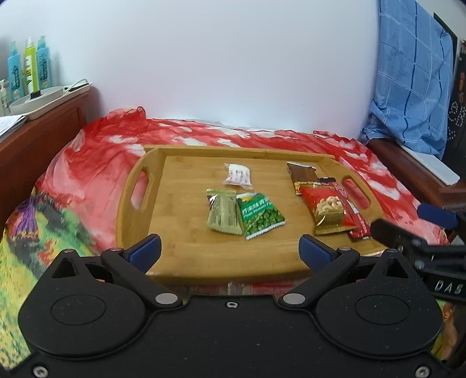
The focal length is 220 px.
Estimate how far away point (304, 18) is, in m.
0.477
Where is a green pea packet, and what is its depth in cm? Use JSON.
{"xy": [260, 215], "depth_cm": 24.8}
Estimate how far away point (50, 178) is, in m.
0.307
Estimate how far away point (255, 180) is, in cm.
34.0
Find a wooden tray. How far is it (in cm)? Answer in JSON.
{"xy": [186, 232], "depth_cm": 24.2}
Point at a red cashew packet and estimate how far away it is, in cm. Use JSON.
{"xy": [327, 208], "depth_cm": 25.3}
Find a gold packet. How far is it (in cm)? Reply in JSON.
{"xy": [223, 211], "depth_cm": 25.9}
